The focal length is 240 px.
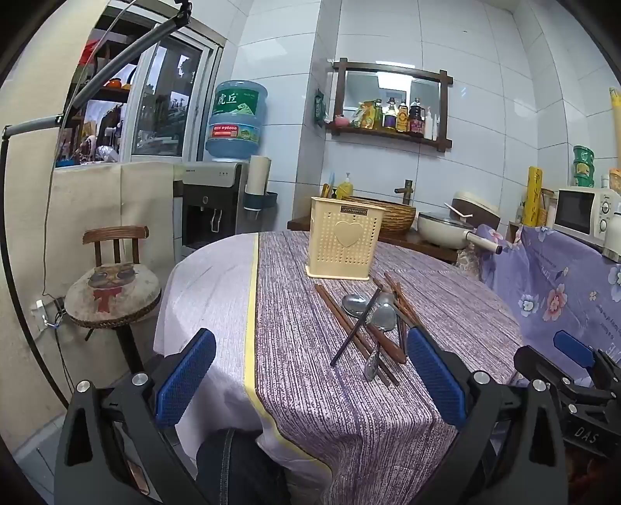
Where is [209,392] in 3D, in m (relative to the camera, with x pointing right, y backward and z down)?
(-0.117, -0.223, 0.150)

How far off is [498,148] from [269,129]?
139.1cm

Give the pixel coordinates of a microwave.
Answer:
(582, 214)

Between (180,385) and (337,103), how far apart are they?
1589 millimetres

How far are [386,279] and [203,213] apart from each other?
34.26 inches

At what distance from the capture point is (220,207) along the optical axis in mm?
944

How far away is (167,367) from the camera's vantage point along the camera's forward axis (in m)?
0.07

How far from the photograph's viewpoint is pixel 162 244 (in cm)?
96.1

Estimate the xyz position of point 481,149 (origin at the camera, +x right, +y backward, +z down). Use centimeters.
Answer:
(105.6, -107.1, -68.9)

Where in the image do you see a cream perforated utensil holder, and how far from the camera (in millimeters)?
(344, 238), 454 millimeters

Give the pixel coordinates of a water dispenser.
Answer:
(217,202)

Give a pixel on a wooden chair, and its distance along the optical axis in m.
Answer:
[113, 287], 0.478 m

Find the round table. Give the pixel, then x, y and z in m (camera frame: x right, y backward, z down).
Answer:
(446, 303), at (0.271, -0.418, 0.086)

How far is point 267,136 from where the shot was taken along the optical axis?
3.537ft

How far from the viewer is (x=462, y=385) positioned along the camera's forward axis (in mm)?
60

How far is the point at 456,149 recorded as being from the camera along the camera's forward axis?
3.718 ft

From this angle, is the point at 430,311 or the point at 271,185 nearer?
the point at 430,311

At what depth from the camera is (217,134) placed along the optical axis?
0.89 meters

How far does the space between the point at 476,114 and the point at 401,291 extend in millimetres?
1416

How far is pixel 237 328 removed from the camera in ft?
0.93

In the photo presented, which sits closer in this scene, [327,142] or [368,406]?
[368,406]

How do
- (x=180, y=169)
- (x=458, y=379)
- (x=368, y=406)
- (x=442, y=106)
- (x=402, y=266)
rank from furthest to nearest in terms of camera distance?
(x=442, y=106) > (x=180, y=169) > (x=402, y=266) > (x=368, y=406) > (x=458, y=379)
